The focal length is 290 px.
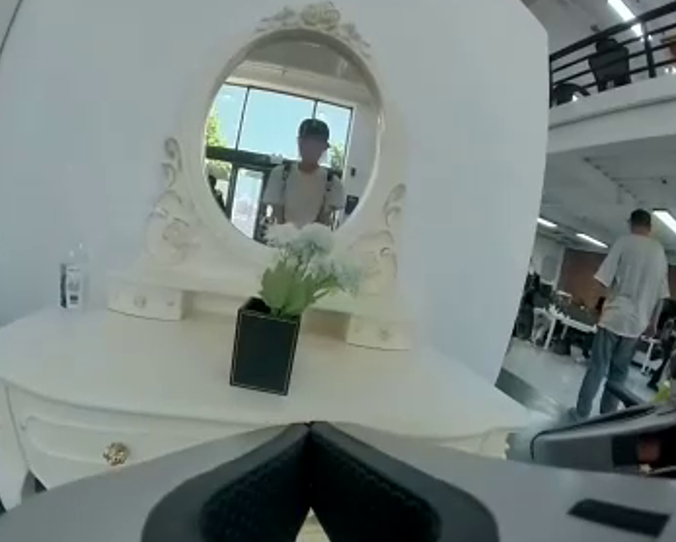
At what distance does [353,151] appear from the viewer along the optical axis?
0.765m

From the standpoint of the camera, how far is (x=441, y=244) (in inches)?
33.48

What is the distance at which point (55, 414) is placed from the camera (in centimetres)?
26.3

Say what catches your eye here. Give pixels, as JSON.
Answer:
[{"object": "oval mirror", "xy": [293, 160]}, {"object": "small clear bottle", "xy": [73, 279]}]

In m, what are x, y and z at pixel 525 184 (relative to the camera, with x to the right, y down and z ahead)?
(0.655, -0.302, 0.945)

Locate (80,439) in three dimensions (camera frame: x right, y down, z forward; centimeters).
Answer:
(-34.8, 23.3, 27.8)

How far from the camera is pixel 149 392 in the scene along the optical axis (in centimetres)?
32.3

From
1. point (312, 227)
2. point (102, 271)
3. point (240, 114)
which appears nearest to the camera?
point (312, 227)

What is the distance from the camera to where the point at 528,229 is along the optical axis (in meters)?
0.982

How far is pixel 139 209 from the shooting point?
2.007 ft

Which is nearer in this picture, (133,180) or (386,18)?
(133,180)

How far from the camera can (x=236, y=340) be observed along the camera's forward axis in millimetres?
384

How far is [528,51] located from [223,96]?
1105mm

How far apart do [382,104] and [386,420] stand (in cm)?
73.7

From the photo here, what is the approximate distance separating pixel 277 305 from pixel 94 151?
2.099 feet

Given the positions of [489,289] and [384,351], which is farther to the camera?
[489,289]

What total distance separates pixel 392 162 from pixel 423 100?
21.8cm

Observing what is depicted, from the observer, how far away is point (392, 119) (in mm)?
746
